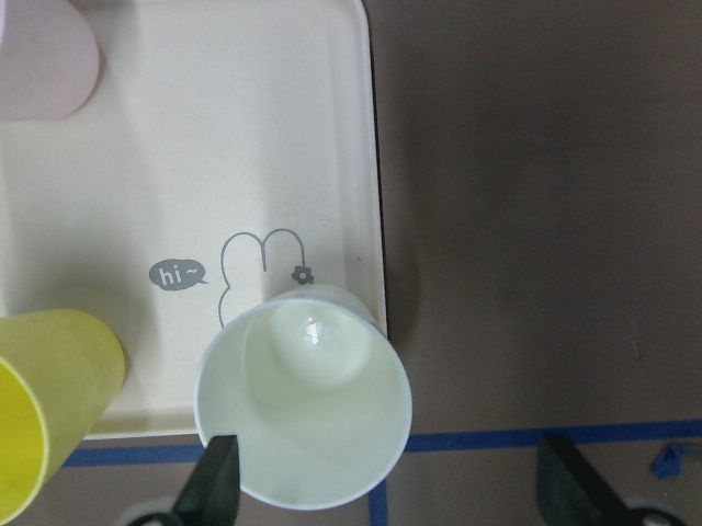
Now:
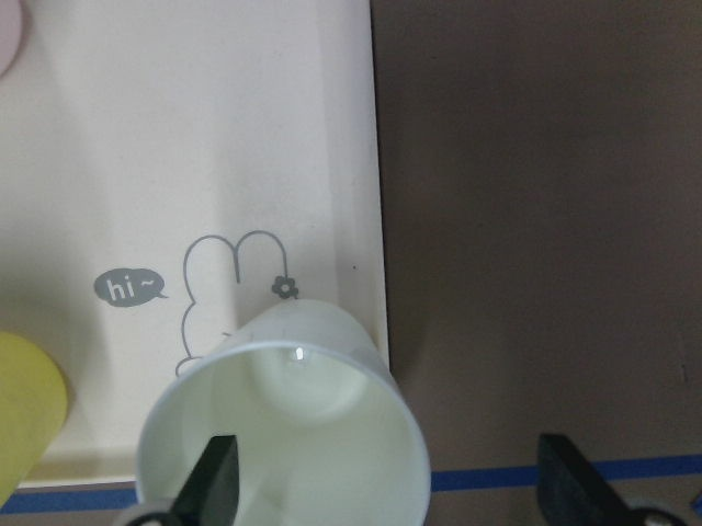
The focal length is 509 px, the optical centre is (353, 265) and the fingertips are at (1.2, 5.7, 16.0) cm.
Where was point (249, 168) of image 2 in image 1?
[274, 178]
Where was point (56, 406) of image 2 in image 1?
[116, 372]
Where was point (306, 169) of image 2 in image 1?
[320, 179]
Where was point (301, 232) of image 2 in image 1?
[316, 230]
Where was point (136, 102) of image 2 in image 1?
[185, 125]
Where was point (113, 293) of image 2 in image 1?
[164, 279]
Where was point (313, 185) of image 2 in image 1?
[325, 192]
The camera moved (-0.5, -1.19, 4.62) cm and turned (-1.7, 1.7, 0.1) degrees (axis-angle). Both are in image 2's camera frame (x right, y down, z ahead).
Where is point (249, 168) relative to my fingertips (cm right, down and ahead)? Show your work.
In image 1: (274, 178)
Lens distortion: small
Without the rotation = (274, 178) rotated by (1.7, -1.7, -0.1) degrees = (258, 162)
Parallax in x = 258 - 249 = 9 px, too small to triangulate
Depth ≈ 19.8 cm
Right of the camera = (x - centre x) · depth / focal length = (249 - 353) · 19.8 / 509 = -4.0 cm
Down from the camera = (y - centre y) · depth / focal length = (168 - 265) · 19.8 / 509 = -3.8 cm
Offset = (right, down, depth) - fingertips = (-4.0, -3.8, 19.8) - (1.2, 5.7, 16.0) = (-5.2, -9.5, 3.8) cm
Between the fingers? no
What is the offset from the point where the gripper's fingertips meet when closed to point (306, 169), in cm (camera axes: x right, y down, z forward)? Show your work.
In image 1: (320, 179)
Lens distortion: small
Without the rotation = (320, 179) rotated by (1.7, -1.7, -0.1) degrees = (304, 163)
Parallax in y = 163 - 169 = -6 px, too small to triangulate
Depth ≈ 19.9 cm
Right of the camera = (x - centre x) · depth / focal length = (306 - 353) · 19.9 / 509 = -1.8 cm
Down from the camera = (y - centre y) · depth / focal length = (169 - 265) · 19.9 / 509 = -3.8 cm
Offset = (right, down, depth) - fingertips = (-1.8, -3.8, 19.9) - (1.2, 5.7, 16.0) = (-3.0, -9.5, 3.9) cm
Between the fingers? no
